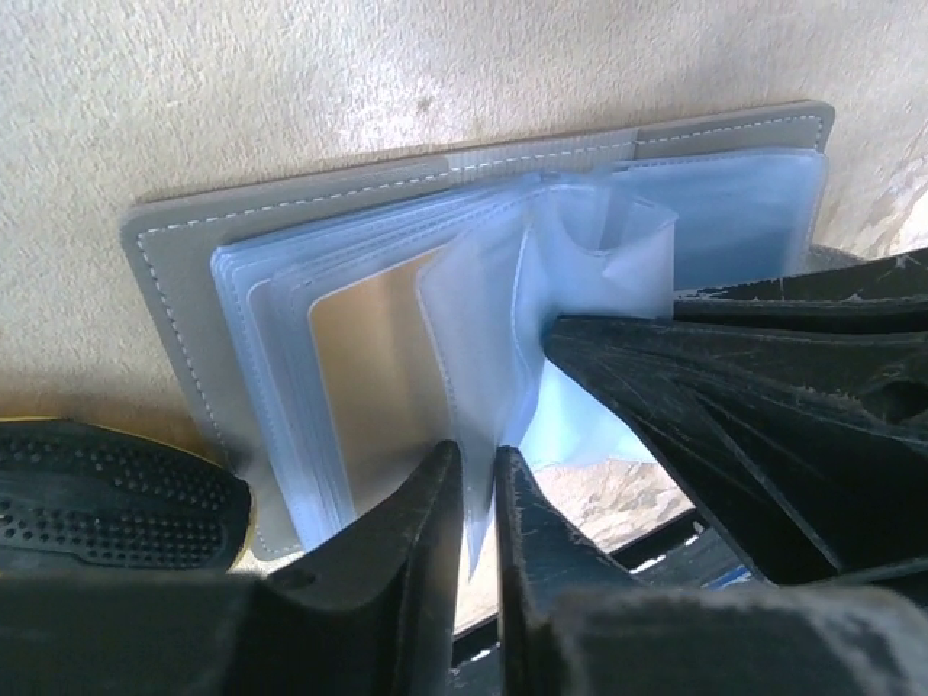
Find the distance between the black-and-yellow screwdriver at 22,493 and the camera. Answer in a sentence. It's about 10.0 cm away.
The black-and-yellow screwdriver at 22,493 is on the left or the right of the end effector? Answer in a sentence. I'm going with left.
